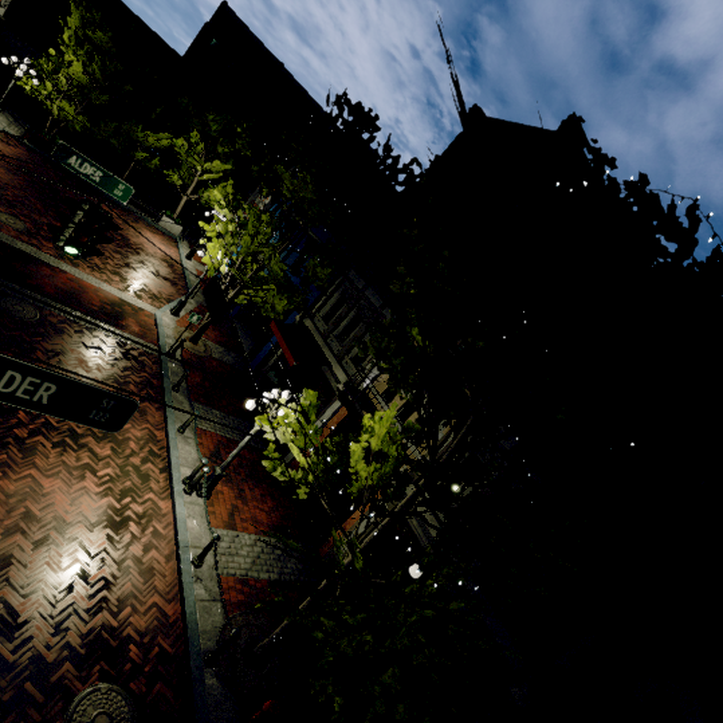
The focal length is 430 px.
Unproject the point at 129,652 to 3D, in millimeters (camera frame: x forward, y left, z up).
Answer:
(7528, 3980, -4963)

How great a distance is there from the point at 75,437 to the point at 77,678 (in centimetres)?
514

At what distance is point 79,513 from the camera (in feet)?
28.9

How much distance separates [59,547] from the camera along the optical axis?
8019 mm

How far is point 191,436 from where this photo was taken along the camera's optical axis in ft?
42.5

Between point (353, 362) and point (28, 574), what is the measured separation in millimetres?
10626

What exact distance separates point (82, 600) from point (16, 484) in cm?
261

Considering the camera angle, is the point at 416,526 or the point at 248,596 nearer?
the point at 248,596

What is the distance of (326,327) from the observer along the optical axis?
1770 cm

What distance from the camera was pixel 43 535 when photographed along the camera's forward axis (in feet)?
26.2

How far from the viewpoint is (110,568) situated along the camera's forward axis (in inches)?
331

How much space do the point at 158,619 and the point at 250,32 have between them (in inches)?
1414

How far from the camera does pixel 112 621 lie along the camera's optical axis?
770 centimetres

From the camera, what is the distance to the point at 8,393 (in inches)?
153

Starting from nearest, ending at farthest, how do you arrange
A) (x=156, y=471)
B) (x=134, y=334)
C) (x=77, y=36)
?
(x=156, y=471), (x=134, y=334), (x=77, y=36)

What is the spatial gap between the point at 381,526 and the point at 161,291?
16604 mm

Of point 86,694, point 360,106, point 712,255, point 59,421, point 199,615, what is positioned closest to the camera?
point 712,255

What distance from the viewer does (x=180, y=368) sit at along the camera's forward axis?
15.5 m

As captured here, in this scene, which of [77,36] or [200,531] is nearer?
[200,531]

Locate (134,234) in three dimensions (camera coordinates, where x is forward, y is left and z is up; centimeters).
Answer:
(2329, 1250, 702)

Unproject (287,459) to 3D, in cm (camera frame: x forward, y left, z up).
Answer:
(1542, 265, -346)

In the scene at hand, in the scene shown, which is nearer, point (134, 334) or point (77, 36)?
point (134, 334)

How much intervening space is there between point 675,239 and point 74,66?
2804cm
